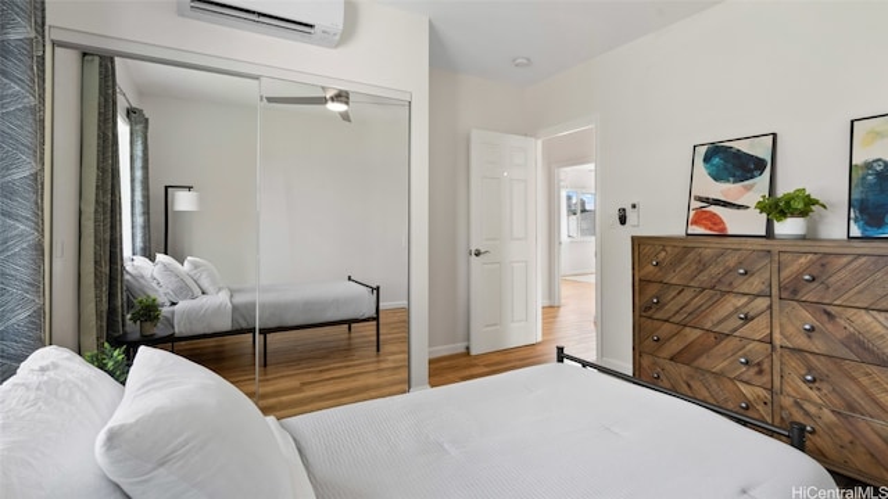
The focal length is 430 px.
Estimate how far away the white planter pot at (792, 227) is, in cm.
233.8
